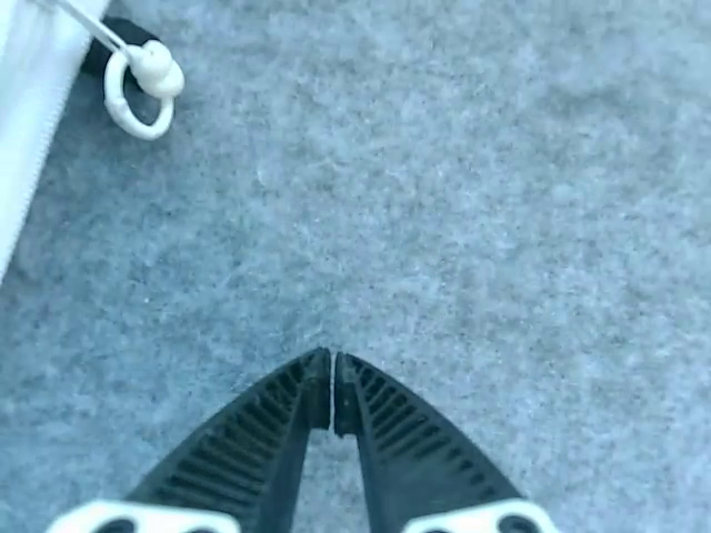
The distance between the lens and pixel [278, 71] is 14.5cm.
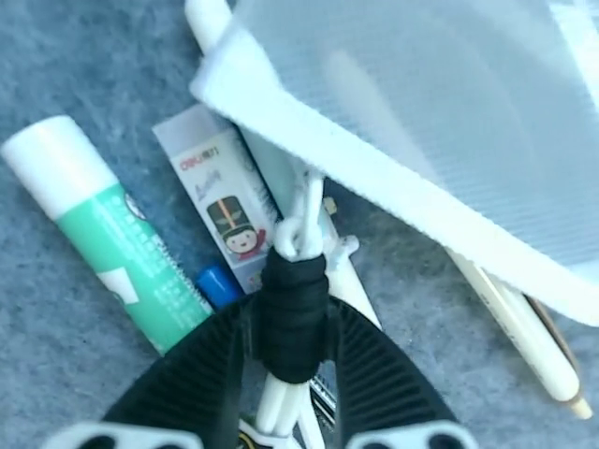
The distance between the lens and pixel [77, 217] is 10.6cm.
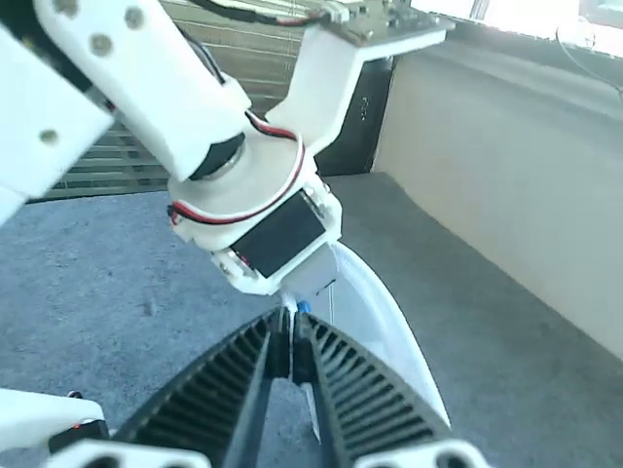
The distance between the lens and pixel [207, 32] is 63.8cm.
